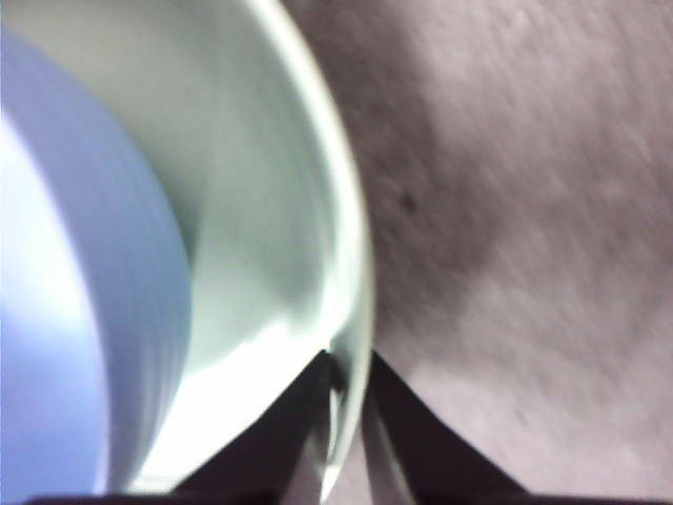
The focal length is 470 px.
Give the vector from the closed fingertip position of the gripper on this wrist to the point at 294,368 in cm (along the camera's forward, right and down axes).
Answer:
(1.1, -1.5, 0.4)

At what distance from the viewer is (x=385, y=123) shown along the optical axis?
0.115 m

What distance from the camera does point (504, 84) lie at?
0.105 m

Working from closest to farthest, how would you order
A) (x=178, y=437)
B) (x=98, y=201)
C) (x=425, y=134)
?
(x=98, y=201), (x=425, y=134), (x=178, y=437)

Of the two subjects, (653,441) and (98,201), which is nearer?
(98,201)

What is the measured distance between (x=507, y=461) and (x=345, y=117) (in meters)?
0.099

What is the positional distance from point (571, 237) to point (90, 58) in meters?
0.133

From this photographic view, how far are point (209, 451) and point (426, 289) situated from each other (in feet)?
0.289

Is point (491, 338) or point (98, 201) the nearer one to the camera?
point (98, 201)

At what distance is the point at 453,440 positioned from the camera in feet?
0.259

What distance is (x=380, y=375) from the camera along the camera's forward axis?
10.4 cm

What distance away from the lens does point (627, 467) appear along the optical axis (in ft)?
0.382

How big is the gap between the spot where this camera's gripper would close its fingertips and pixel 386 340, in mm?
13

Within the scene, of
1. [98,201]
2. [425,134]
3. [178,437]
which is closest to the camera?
[98,201]

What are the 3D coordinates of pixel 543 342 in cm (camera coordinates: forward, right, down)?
(11.6, 4.8, 2.2)

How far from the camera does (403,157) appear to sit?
0.378 ft

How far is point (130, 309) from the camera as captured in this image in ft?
0.314

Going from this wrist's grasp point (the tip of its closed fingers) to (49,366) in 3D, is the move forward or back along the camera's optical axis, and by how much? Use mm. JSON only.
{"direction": "forward", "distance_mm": 21}

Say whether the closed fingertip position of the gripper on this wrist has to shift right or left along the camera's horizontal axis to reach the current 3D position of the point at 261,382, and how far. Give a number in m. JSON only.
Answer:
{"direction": "left", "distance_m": 0.025}

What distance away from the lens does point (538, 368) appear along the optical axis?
0.118 meters

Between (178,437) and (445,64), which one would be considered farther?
(178,437)

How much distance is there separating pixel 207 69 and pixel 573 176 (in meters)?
0.093

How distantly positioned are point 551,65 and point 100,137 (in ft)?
0.318

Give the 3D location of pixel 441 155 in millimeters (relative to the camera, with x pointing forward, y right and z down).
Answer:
(112, 23, -23)

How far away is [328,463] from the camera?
0.377 ft

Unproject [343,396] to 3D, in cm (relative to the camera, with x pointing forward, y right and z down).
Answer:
(11.5, 0.0, 3.5)
